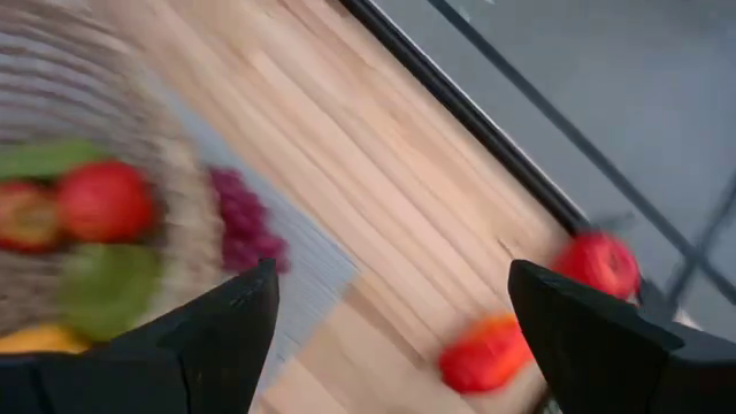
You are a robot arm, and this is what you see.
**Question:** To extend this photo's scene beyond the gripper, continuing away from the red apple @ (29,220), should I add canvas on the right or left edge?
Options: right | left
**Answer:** right

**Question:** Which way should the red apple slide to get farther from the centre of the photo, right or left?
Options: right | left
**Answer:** left

